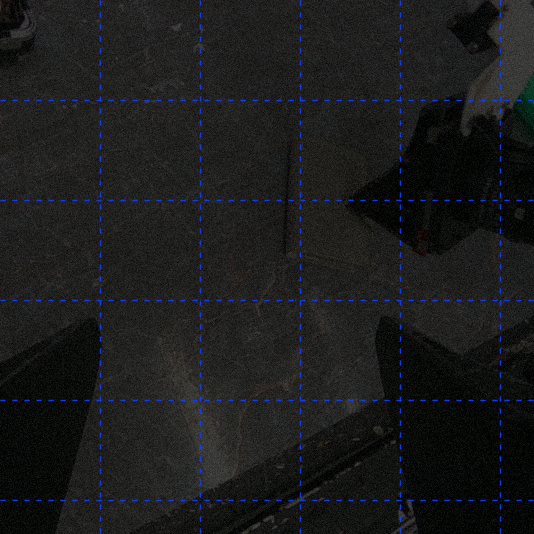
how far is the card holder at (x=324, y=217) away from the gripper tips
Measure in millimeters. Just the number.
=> 275
